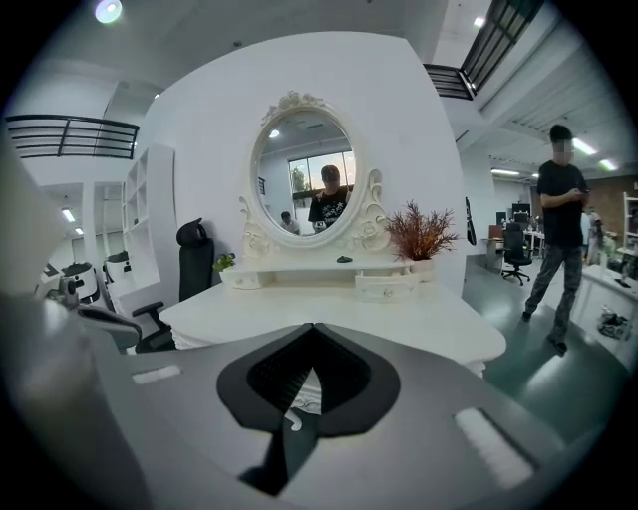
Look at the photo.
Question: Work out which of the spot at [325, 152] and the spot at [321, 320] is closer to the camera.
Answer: The spot at [321, 320]

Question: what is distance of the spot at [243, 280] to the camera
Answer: Approx. 23.2 inches

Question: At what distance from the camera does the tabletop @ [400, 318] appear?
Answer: Approx. 12.3 inches

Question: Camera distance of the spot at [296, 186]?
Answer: Approx. 24.7 inches

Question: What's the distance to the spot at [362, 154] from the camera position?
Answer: Approx. 19.4 inches

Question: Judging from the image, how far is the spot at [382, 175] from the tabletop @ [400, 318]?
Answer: Approx. 19.0 inches

